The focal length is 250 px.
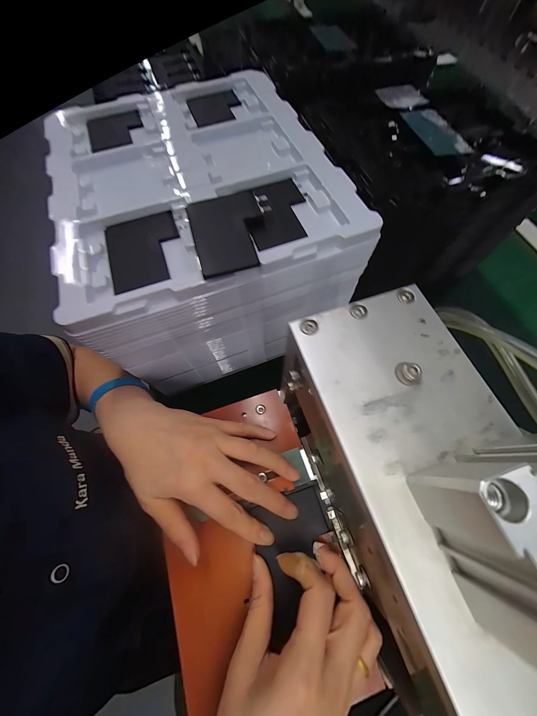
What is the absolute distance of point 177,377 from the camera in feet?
1.065

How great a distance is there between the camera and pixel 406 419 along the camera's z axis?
0.115 m

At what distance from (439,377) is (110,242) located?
284 mm

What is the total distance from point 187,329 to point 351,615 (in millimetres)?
249

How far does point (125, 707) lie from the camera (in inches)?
15.06

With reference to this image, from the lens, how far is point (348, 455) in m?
0.113

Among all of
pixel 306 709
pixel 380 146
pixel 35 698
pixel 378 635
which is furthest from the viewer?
pixel 380 146

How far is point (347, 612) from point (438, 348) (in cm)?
17.8

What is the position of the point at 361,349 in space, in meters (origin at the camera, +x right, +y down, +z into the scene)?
(0.049, -0.004, 0.129)

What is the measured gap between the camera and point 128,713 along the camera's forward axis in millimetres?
381

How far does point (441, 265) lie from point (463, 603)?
438 mm

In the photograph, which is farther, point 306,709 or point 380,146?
point 380,146

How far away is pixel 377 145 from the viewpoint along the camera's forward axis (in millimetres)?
301

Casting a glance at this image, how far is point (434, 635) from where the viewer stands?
88 mm

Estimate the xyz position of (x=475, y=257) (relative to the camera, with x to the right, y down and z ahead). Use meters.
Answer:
(0.339, -0.164, 0.405)

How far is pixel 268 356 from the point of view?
0.369 metres

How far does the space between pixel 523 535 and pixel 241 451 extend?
0.169 meters

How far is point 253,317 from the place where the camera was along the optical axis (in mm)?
266

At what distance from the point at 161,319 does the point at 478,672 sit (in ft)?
0.825

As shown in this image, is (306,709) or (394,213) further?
(394,213)

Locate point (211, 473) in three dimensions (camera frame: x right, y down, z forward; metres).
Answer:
(-0.045, 0.091, 0.194)

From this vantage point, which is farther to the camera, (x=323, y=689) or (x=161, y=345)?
(x=161, y=345)

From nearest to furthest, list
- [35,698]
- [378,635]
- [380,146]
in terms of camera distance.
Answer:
1. [378,635]
2. [35,698]
3. [380,146]
